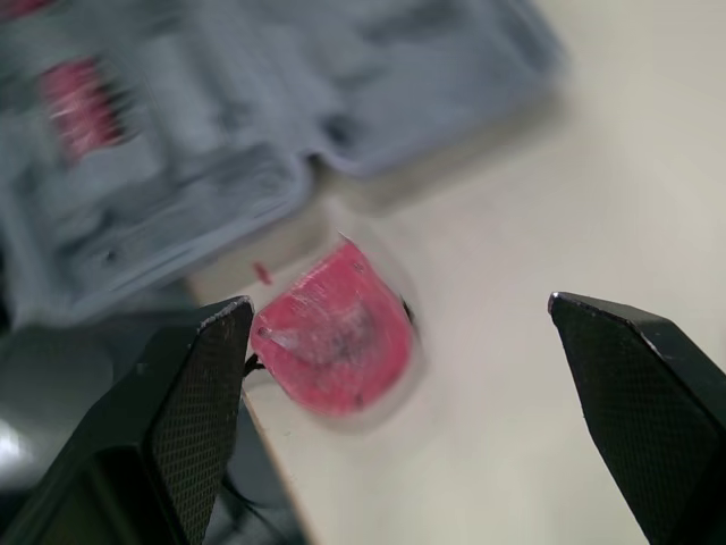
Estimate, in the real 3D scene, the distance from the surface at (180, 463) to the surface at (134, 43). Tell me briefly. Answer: Straight line: 21.9 centimetres.
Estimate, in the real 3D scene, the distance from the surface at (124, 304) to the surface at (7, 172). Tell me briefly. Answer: Straight line: 8.3 centimetres.
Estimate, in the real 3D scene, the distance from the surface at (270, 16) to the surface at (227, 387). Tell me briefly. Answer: Straight line: 18.9 centimetres.
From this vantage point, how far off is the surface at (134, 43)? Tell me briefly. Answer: The camera is 21.0 centimetres from the surface at (134, 43).
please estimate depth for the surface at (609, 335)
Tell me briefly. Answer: Roughly 7.8 centimetres from the viewpoint.
